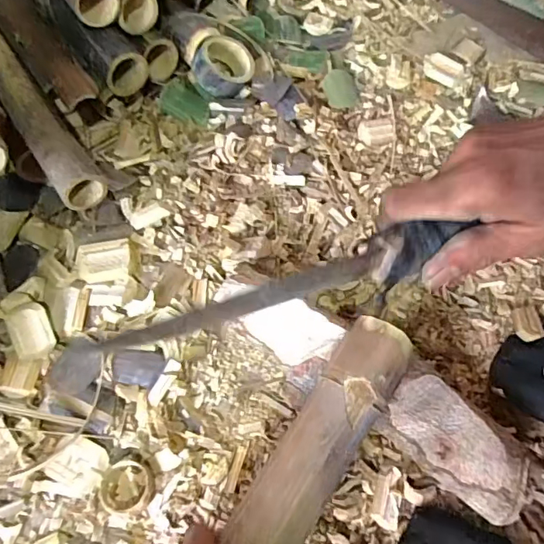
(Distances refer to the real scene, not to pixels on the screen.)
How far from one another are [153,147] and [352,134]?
0.257 m

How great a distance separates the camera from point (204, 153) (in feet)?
2.076

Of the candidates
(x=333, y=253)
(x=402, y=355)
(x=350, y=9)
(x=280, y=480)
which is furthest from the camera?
(x=350, y=9)

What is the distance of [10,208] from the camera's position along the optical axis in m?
0.608

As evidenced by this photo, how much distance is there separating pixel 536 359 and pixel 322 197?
0.949ft

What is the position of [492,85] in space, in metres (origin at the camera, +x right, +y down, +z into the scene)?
(0.296, -0.251, 0.663)

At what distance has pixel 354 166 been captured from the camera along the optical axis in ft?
2.052

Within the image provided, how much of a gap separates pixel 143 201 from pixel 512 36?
56.1cm

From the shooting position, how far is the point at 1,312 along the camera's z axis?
1.797 ft

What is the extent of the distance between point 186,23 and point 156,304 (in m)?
0.379

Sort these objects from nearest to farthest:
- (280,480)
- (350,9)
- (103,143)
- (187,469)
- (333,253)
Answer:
1. (280,480)
2. (187,469)
3. (333,253)
4. (103,143)
5. (350,9)

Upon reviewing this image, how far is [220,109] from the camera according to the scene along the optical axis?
2.152ft

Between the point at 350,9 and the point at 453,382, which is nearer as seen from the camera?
the point at 453,382

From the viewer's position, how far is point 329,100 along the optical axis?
0.658 meters

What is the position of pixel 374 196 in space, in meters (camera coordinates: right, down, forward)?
(0.124, -0.092, 0.600)

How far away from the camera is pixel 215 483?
473 mm

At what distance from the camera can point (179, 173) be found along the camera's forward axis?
61.8 centimetres

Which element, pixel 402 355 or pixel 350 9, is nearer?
pixel 402 355

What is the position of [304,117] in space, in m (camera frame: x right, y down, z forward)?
(0.042, -0.201, 0.643)

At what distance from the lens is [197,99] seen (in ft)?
2.159

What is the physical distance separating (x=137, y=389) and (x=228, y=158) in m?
0.300

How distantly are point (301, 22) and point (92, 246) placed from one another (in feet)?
1.473

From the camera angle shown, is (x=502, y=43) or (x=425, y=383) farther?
(x=502, y=43)
